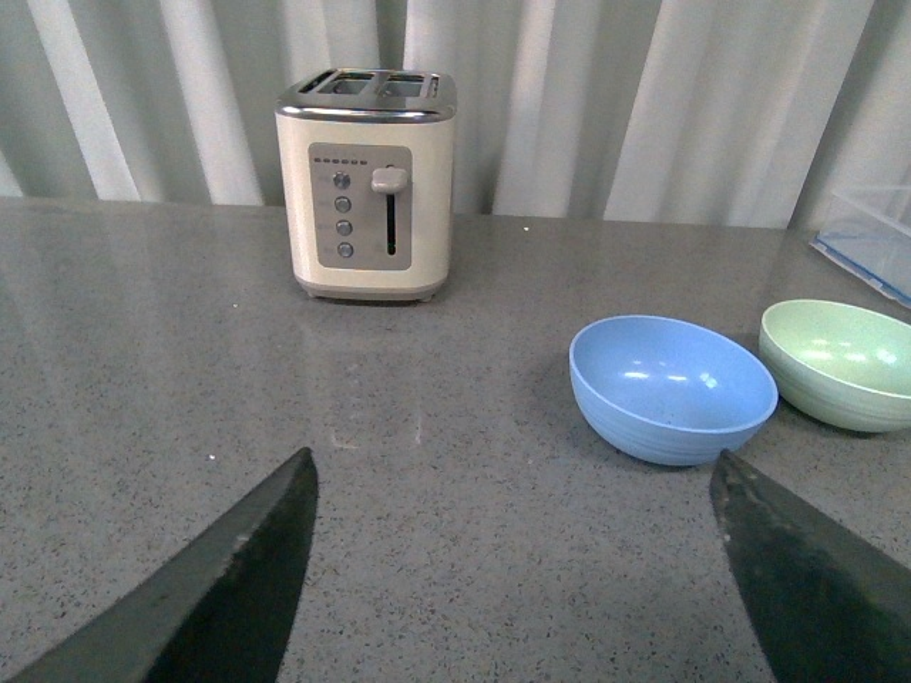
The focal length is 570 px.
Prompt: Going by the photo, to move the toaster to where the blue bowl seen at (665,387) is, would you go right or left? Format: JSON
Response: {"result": "right"}

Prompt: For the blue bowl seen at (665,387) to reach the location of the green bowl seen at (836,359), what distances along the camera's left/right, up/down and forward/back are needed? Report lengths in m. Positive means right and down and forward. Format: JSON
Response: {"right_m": 0.155, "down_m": -0.021, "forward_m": 0.036}

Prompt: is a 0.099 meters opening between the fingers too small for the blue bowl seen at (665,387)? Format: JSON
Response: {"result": true}

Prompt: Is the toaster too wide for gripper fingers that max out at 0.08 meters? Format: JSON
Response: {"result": true}

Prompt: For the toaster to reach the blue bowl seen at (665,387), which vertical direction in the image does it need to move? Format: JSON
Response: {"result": "down"}

